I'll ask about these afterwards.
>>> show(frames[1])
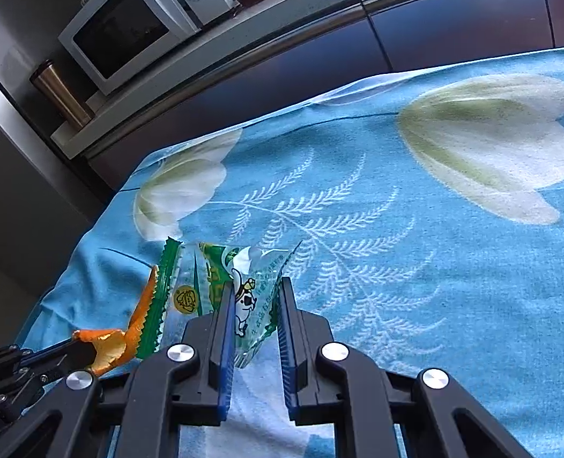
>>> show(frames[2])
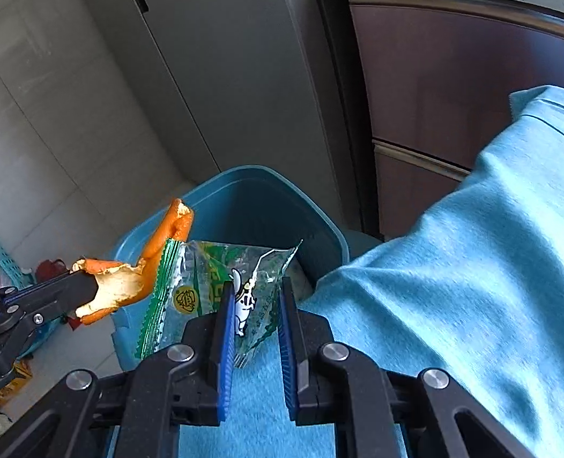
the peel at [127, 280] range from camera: 16.5 centimetres
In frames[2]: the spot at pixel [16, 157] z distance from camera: 93.8 centimetres
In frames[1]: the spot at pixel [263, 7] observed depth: 48.4 centimetres
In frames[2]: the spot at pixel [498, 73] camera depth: 37.5 centimetres
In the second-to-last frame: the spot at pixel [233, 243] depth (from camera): 23.6 centimetres
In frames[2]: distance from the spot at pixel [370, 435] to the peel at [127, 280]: 15.0 centimetres
